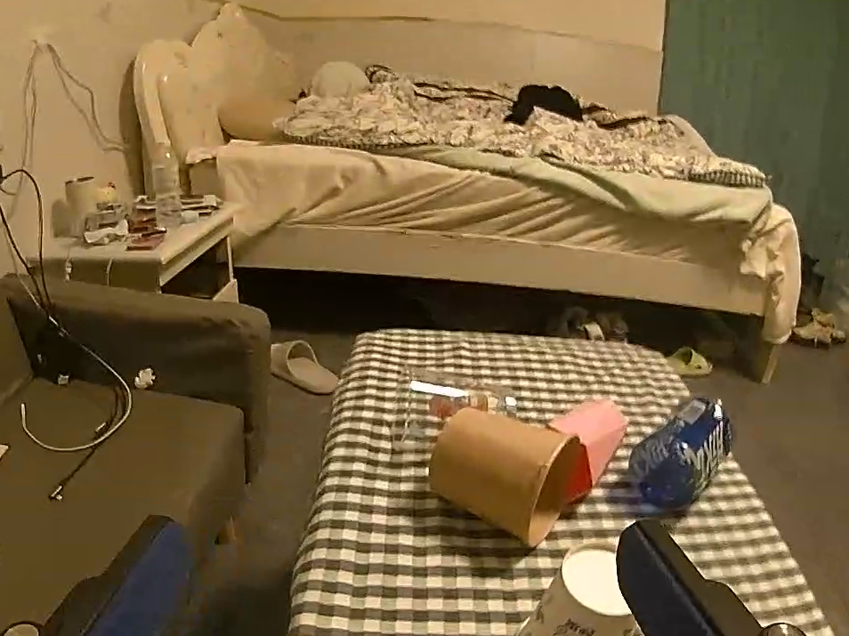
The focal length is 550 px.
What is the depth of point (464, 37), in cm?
251.3
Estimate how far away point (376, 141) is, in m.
1.503
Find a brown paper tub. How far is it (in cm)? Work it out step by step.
Location: (503, 469)
Opposite edges: (481, 517), (520, 422)
Span in the image = √((520 - 481)² + (517 - 422)²) = 103 px
Physical span ≈ 7.2 cm
Distance from the camera = focal length · physical span / span in the image = 550 · 7.2 / 103 = 38.4 cm
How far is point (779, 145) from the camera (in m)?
2.557
